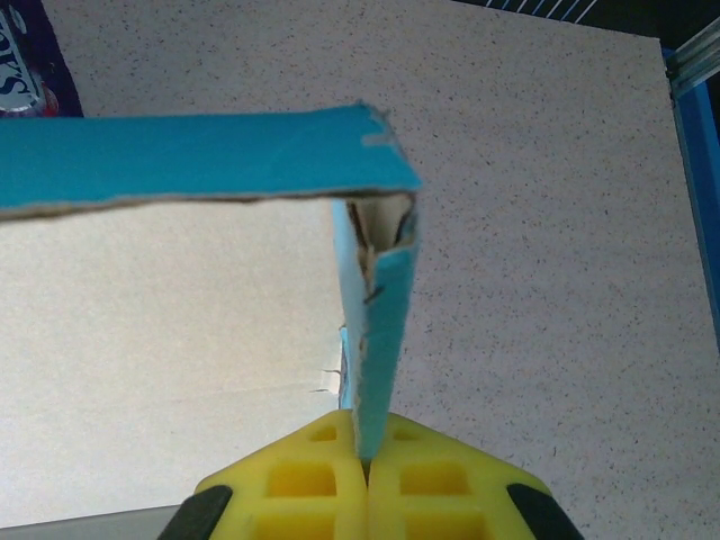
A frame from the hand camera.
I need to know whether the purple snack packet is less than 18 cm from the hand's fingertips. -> nope
